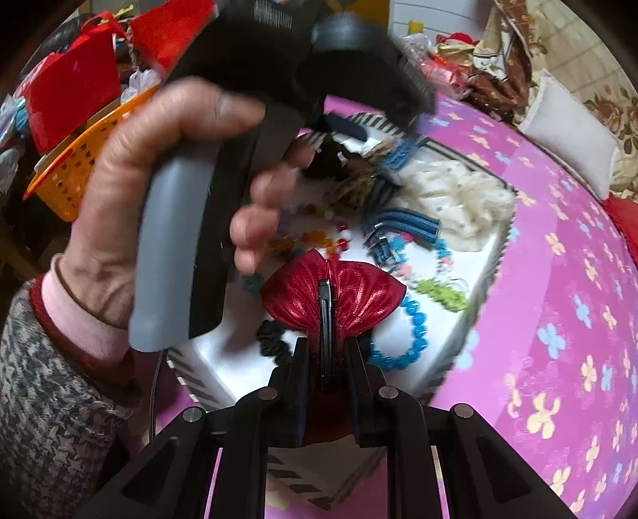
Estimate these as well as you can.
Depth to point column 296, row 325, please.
120 millimetres
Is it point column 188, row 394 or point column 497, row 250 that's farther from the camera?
point column 497, row 250
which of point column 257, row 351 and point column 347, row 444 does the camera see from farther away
point column 257, row 351
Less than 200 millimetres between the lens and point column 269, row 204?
yes
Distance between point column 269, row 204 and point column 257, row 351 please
101 millimetres
